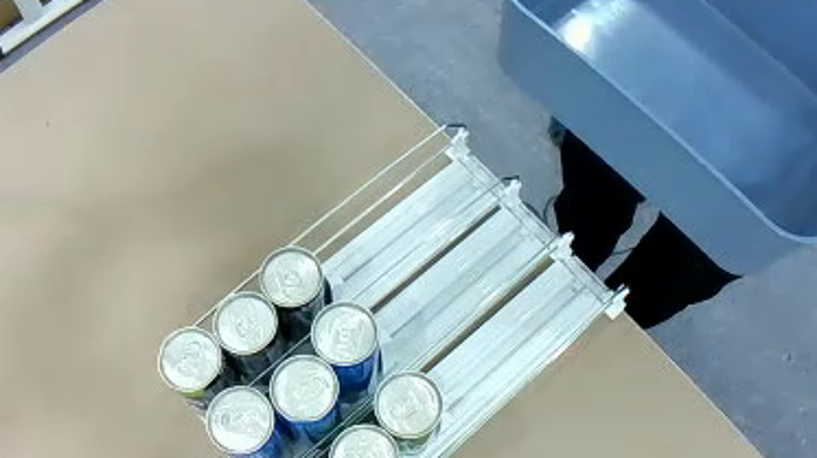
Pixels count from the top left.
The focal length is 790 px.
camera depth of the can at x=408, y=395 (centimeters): 58.5
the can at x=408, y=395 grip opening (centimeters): 5.2
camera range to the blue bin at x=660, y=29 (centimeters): 60.2
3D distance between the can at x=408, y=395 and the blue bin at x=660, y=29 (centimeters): 35.5
